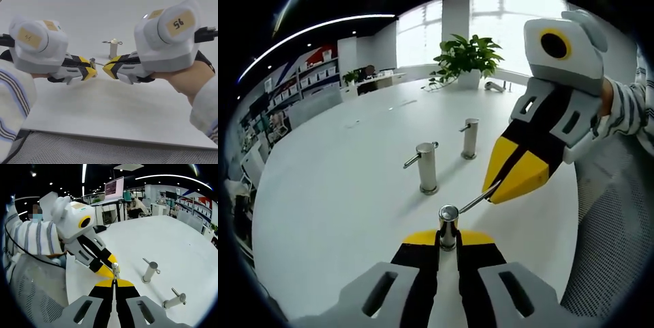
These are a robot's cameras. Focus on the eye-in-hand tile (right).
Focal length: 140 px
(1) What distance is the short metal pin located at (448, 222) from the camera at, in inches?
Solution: 3.6
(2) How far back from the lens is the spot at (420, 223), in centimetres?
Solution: 15.1
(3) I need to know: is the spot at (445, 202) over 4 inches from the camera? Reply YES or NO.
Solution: YES.
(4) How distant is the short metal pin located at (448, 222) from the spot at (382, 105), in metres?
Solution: 0.585
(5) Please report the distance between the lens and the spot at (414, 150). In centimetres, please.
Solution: 25.9
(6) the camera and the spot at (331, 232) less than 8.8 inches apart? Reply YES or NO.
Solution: YES.
